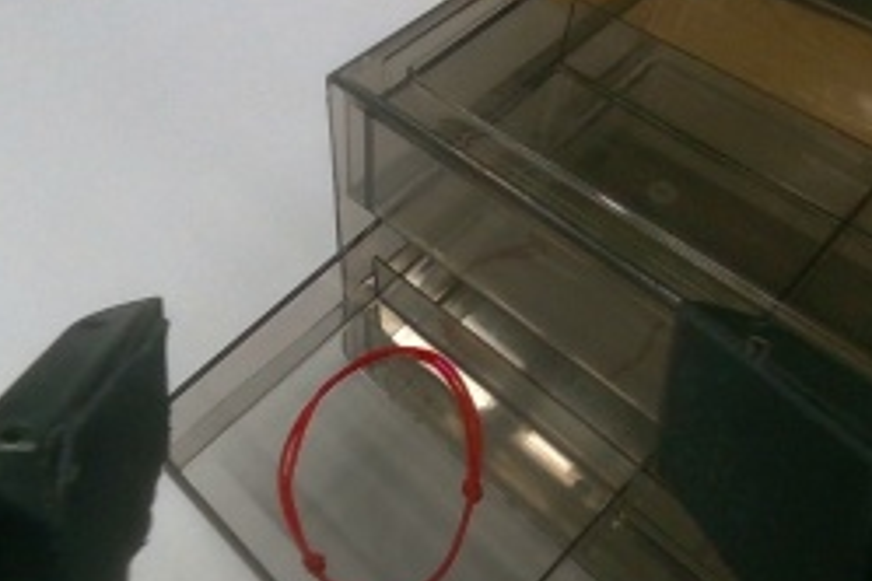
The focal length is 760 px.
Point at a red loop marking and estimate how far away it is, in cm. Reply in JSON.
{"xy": [425, 355], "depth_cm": 18.3}
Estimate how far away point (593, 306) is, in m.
0.126
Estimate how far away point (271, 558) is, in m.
0.195
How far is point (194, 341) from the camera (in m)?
0.232
